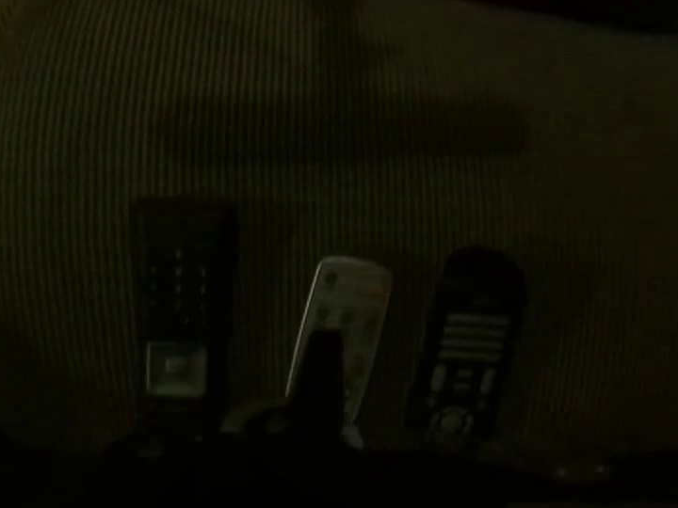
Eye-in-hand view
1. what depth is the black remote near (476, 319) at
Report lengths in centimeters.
Roughly 39.2 cm.
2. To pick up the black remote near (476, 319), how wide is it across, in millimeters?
Maybe 55 mm.
